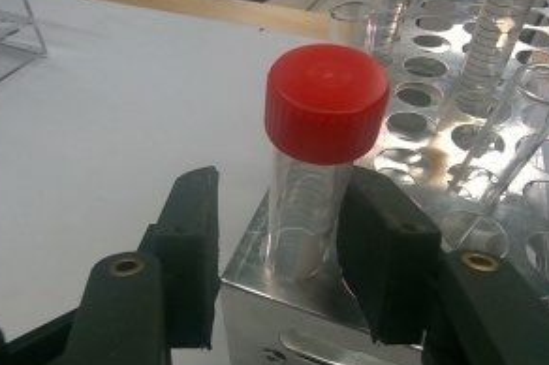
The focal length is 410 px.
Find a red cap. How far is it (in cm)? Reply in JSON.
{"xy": [326, 78], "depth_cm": 6.7}
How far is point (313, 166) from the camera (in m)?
0.071
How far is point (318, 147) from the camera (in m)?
0.067
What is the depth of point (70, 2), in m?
0.420
